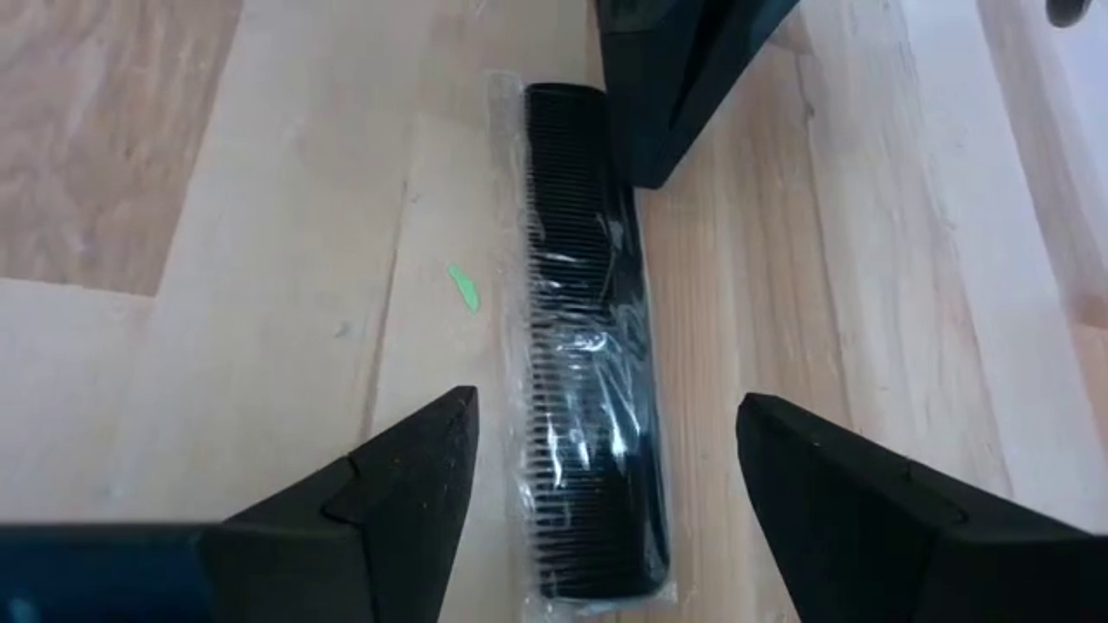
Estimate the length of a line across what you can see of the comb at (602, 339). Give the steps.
True size ≈ 3.0 cm
Opposite edges: (530, 346), (648, 336)
Apparent size = √((648 - 530)² + (346 - 336)²) = 118 px
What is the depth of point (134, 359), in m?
0.104
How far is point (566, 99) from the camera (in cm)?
15.4
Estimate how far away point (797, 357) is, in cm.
15.0
